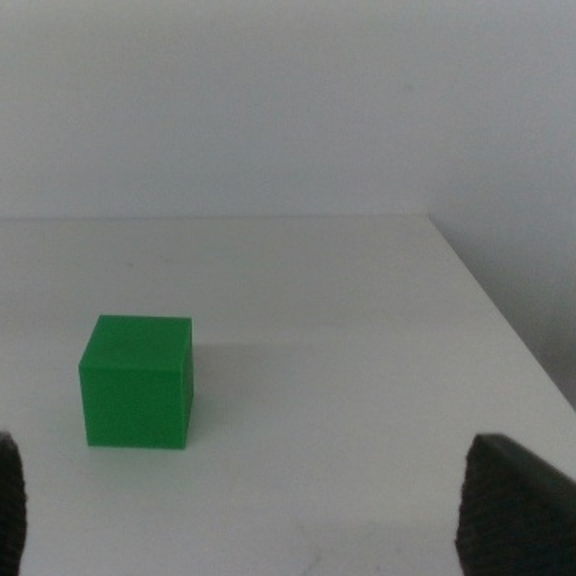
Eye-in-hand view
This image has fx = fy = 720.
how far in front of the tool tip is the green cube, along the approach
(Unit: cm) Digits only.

22.3

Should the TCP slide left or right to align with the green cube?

left

